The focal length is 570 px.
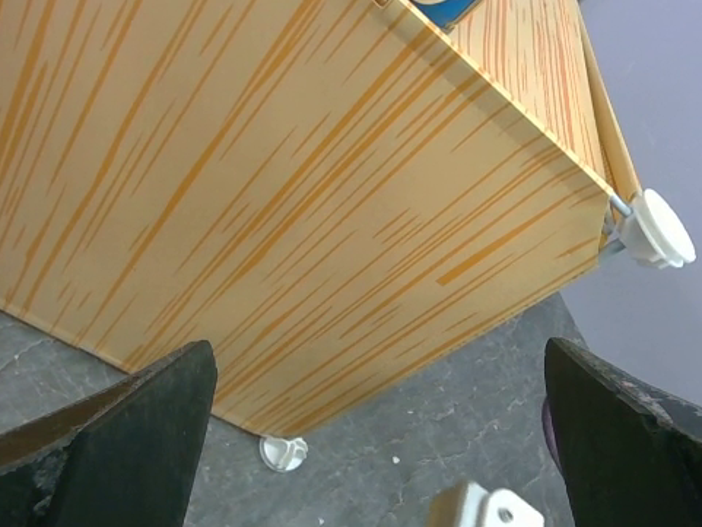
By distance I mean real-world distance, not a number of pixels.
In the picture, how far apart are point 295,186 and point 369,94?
5.7 centimetres

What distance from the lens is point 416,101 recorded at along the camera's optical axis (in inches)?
8.37

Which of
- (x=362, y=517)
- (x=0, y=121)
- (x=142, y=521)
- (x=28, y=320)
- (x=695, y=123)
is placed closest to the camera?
(x=142, y=521)

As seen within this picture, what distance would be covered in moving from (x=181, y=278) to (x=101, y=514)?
221mm

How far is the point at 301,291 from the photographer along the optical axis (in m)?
0.299

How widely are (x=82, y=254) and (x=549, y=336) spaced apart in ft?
2.088

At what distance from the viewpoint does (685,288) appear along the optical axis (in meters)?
0.783

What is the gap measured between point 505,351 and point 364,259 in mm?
463

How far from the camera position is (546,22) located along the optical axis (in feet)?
1.164

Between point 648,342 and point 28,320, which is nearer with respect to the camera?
point 28,320

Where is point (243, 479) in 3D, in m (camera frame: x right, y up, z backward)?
(-0.075, -0.150, -0.397)

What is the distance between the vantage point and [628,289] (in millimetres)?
840

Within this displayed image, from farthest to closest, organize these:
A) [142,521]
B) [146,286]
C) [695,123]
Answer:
[695,123], [146,286], [142,521]

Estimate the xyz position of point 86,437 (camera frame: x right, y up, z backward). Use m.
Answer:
(-0.042, -0.027, -0.091)

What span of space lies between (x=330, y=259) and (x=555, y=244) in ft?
0.344

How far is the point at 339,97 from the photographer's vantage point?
8.56 inches

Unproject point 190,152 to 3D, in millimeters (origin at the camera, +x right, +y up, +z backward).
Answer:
(-68, 47, -248)

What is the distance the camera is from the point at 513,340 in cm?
71.0

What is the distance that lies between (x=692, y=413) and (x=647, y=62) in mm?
901

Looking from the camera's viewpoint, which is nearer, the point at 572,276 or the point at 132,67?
the point at 132,67

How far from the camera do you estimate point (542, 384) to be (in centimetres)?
69.7

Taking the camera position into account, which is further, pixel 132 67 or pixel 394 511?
pixel 394 511

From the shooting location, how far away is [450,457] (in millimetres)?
530
